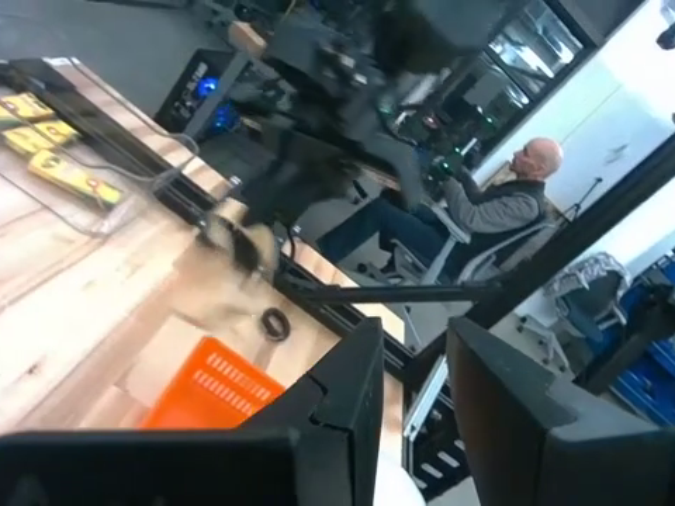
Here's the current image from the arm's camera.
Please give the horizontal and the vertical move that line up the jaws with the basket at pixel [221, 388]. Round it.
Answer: 0.18 m to the left, then 0.24 m down
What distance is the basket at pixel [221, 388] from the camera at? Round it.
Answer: 0.49 m
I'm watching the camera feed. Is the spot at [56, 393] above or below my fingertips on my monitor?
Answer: below
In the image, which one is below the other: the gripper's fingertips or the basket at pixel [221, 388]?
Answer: the basket at pixel [221, 388]
